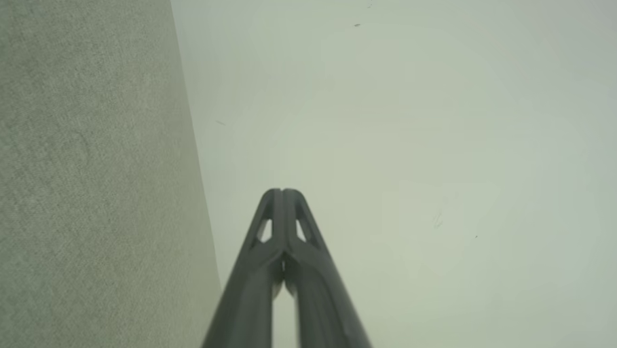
- Which one is closer to the lens, point <163, 83> or point <275, 93>, in this image? Return JSON.
- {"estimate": "point <163, 83>"}
- Estimate the distance from the camera to point <553, 273>. Measure in inches. Return JSON.
- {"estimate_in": 27.7}
- Find the depth of point <556, 172>. Measure in inches. Return JSON.
- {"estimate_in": 23.9}
- distance camera point <150, 314>
Measure in inches. Return JSON.
- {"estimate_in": 10.9}
